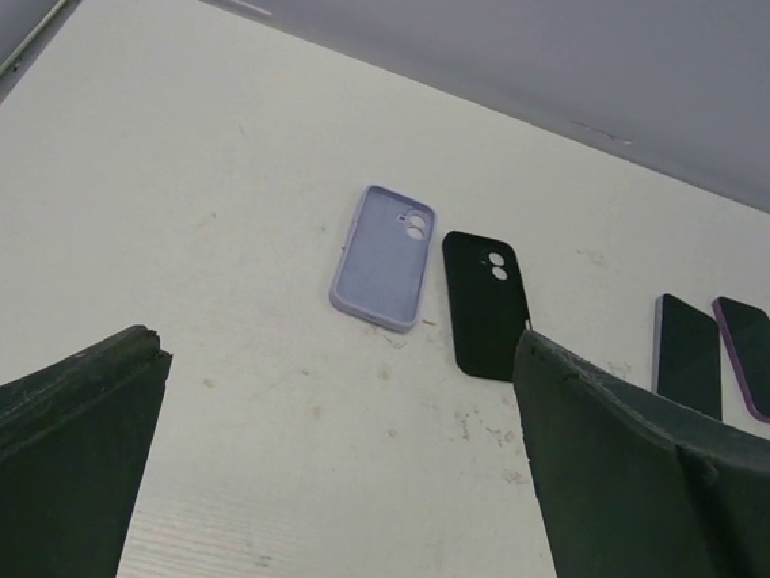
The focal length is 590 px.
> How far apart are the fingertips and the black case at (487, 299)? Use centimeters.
About 40.4 centimeters
